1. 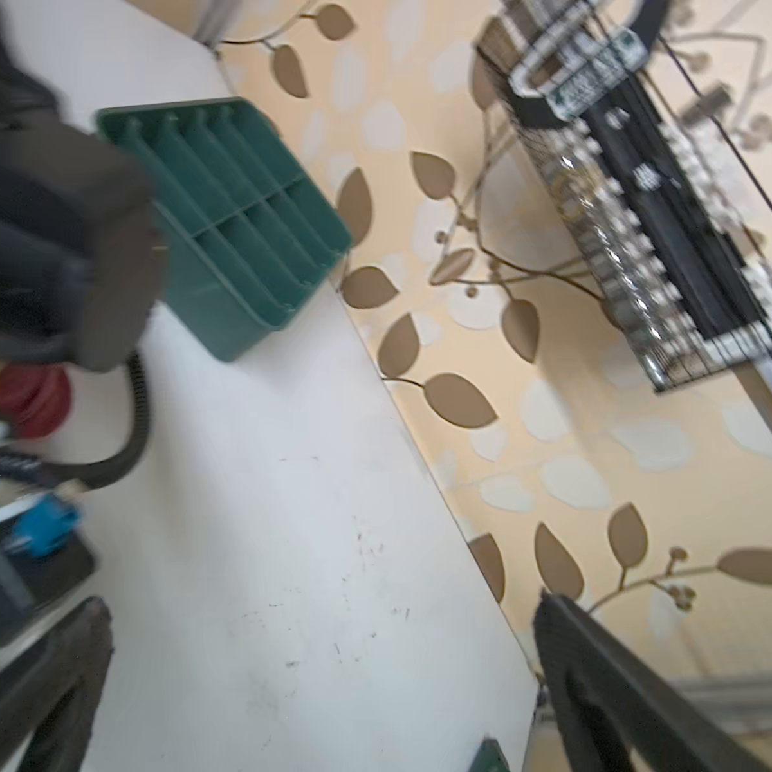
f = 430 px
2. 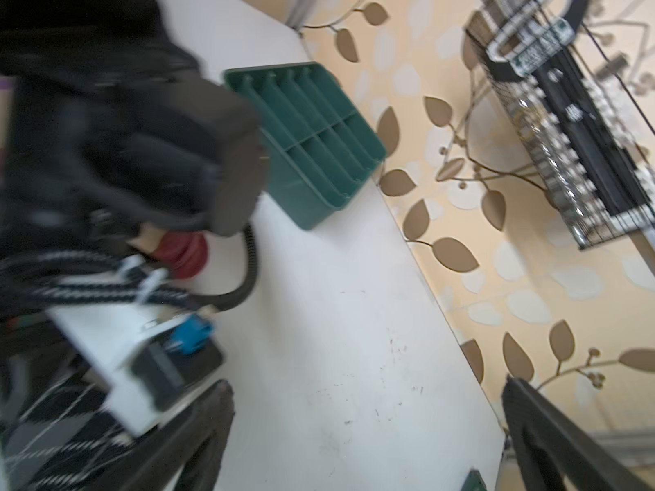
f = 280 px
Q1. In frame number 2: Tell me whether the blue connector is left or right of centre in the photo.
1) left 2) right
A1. 1

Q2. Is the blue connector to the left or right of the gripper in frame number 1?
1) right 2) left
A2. 2

